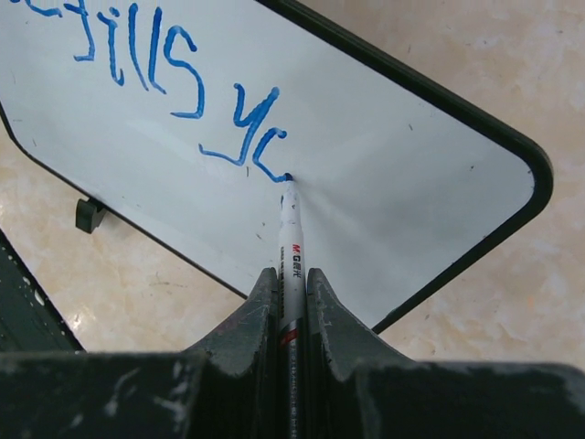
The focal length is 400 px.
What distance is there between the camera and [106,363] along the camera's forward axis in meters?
0.034

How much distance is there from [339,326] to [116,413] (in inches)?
2.43

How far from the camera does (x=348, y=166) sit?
0.164 m

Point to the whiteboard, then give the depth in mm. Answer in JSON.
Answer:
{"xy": [415, 192], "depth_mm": 156}

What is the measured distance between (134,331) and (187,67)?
0.246 metres

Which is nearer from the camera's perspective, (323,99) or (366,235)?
(323,99)

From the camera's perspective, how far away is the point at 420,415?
30 millimetres

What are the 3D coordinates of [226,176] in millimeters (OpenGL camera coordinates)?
(-34, 22, -209)

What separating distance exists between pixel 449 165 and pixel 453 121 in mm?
18

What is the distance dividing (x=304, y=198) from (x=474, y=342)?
212mm

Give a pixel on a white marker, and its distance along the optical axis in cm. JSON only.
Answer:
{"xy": [291, 245], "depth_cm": 14.8}

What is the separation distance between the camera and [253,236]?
9.20 inches

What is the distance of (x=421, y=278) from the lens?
0.186 meters

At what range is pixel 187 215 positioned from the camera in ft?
0.837

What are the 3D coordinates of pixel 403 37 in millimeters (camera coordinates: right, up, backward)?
(85, 138, -297)

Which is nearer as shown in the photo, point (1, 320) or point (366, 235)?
point (366, 235)

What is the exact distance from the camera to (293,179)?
0.185 metres

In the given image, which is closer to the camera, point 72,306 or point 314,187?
point 314,187

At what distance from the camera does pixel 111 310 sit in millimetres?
337
